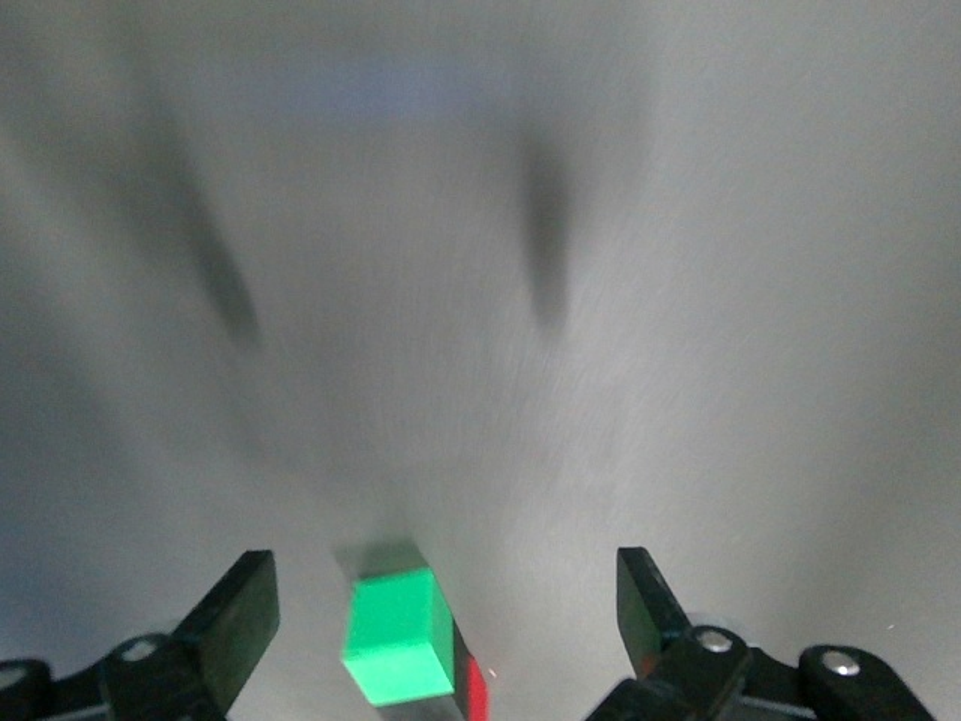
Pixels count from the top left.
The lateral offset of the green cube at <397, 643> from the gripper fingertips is 2.2 centimetres left.
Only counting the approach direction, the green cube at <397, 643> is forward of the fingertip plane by 4.2 centimetres.
